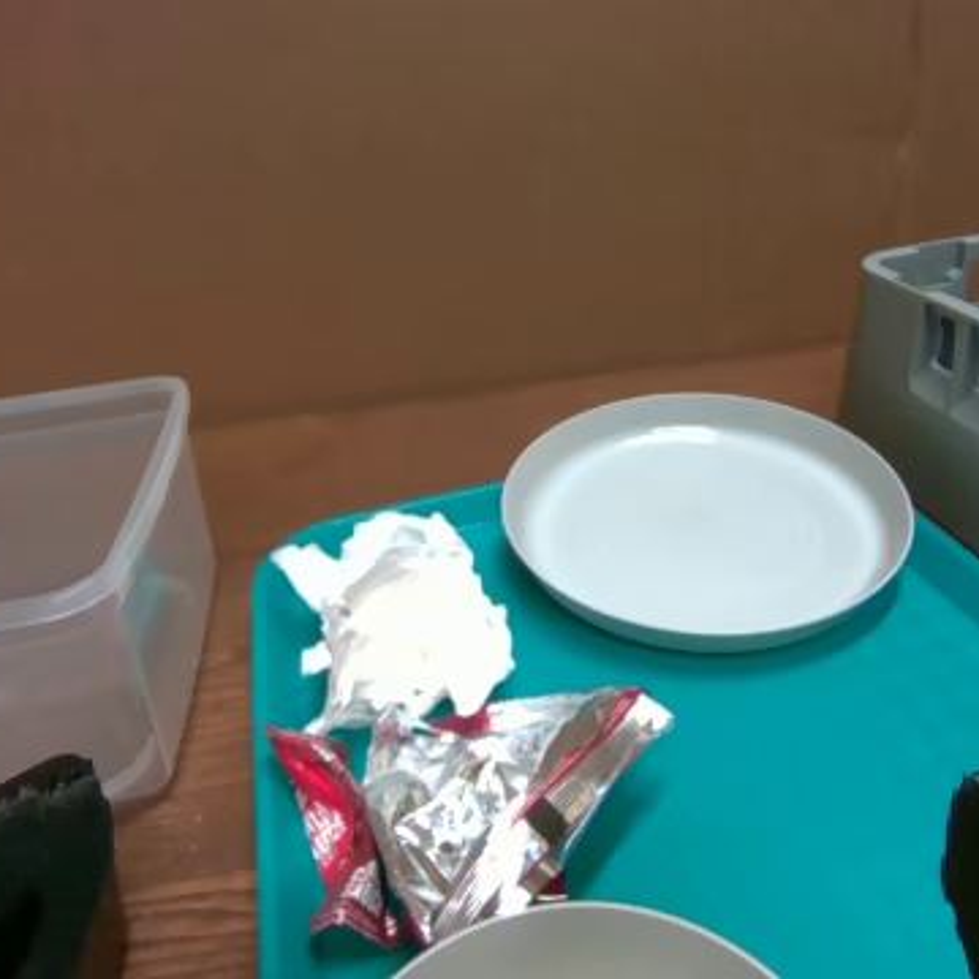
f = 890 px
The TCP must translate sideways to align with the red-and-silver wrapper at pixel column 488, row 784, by 1.3 cm to the left.
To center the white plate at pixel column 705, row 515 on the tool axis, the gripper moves 8.7 cm to the right and 13.5 cm down.
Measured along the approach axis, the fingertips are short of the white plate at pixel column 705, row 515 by 32.6 cm.
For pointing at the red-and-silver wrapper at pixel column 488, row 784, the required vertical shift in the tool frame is down.
